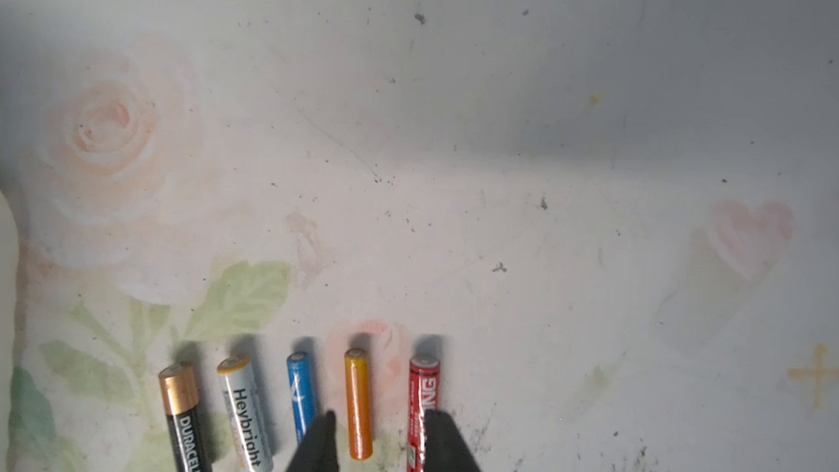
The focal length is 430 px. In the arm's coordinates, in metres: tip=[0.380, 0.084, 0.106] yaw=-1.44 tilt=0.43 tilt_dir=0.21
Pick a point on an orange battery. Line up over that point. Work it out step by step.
Orange battery: pixel (353, 359)
Going straight down, the gripper lands at: (376, 297)
Offset right in the image ~ -0.009 m
Offset up in the image ~ -0.023 m
Image right, in the arm's axes = (cos(yaw), sin(yaw)) = (cos(-1.44), sin(-1.44)) = (0.130, -0.991)
Image up, in the arm's axes = (-sin(yaw), cos(yaw)) = (0.991, 0.130)
Move = offset right * image right + offset up * image up = -0.009 * (0.130, -0.991) + (-0.023) * (0.991, 0.130) = (-0.024, 0.006) m
Goal = tip + move = (0.380, 0.084) + (-0.024, 0.006) = (0.356, 0.090) m
Length of the move = sqrt((-0.024)**2 + 0.006**2) = 0.025 m
Lined up to begin with (within 0.02 m)? 0.025 >= 0.02, so no
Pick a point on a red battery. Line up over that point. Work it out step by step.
Red battery: pixel (425, 365)
Going straight down, the gripper lands at: (376, 297)
Offset right in the image ~ 0.021 m
Offset up in the image ~ -0.024 m
Image right, in the arm's axes = (cos(yaw), sin(yaw)) = (cos(-1.44), sin(-1.44)) = (0.130, -0.991)
Image up, in the arm's axes = (-sin(yaw), cos(yaw)) = (0.991, 0.130)
Move = offset right * image right + offset up * image up = 0.021 * (0.130, -0.991) + (-0.024) * (0.991, 0.130) = (-0.021, -0.024) m
Goal = tip + move = (0.380, 0.084) + (-0.021, -0.024) = (0.359, 0.060) m
Length of the move = sqrt((-0.021)**2 + (-0.024)**2) = 0.032 m
Lined up to begin with (within 0.02 m)? 0.032 >= 0.02, so no
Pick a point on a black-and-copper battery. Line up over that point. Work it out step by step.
Black-and-copper battery: pixel (180, 391)
Going straight down, the gripper lands at: (376, 297)
Offset right in the image ~ -0.083 m
Offset up in the image ~ -0.036 m
Image right, in the arm's axes = (cos(yaw), sin(yaw)) = (cos(-1.44), sin(-1.44)) = (0.130, -0.991)
Image up, in the arm's axes = (-sin(yaw), cos(yaw)) = (0.991, 0.130)
Move = offset right * image right + offset up * image up = -0.083 * (0.130, -0.991) + (-0.036) * (0.991, 0.130) = (-0.046, 0.078) m
Goal = tip + move = (0.380, 0.084) + (-0.046, 0.078) = (0.334, 0.162) m
Length of the move = sqrt((-0.046)**2 + 0.078**2) = 0.091 m
Lined up to begin with (within 0.02 m)? 0.091 >= 0.02, so no
